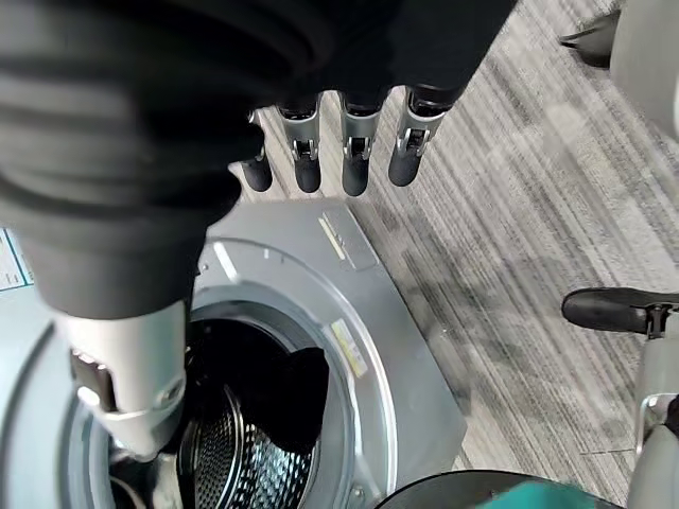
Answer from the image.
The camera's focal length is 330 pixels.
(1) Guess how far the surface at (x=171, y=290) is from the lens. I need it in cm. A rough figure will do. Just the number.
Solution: 7
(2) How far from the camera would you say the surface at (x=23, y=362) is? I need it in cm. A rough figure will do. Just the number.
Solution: 27
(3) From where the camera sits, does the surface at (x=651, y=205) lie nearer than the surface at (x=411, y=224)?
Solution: Yes
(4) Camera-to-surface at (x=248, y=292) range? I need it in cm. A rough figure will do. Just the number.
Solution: 46
